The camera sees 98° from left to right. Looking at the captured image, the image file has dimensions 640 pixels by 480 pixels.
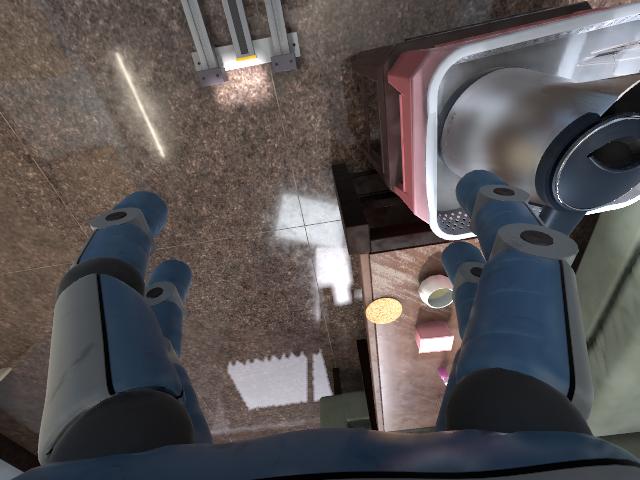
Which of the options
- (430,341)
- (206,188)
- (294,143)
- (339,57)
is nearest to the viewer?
(430,341)

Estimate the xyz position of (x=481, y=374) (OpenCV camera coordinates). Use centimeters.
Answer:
(2.6, 2.2, 4.5)

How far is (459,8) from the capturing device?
79.8 centimetres

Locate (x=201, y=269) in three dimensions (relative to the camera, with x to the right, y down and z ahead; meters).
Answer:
(-0.528, 0.132, 1.249)

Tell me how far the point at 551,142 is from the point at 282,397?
1.950m

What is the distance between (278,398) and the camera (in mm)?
1808

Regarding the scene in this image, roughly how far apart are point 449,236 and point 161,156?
97.4 cm

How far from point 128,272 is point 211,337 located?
158.6cm

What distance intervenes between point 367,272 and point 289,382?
1327 mm

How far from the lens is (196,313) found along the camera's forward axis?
4.558 feet

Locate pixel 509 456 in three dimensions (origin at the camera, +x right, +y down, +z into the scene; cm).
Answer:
(2.1, 2.4, 3.1)

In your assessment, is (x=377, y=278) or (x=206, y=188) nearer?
(x=377, y=278)

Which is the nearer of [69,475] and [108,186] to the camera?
[69,475]

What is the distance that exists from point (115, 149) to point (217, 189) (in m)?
0.354

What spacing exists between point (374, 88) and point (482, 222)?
943 mm

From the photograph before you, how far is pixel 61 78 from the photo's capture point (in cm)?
85.4

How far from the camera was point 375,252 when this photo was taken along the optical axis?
672mm

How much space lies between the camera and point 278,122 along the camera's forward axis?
940 mm

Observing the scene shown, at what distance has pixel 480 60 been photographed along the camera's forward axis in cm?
39.7

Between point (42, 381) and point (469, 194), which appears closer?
point (469, 194)

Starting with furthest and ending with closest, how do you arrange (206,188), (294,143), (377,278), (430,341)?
(206,188) > (294,143) > (430,341) > (377,278)

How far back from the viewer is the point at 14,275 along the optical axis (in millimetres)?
1232

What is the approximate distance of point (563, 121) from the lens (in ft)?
0.865
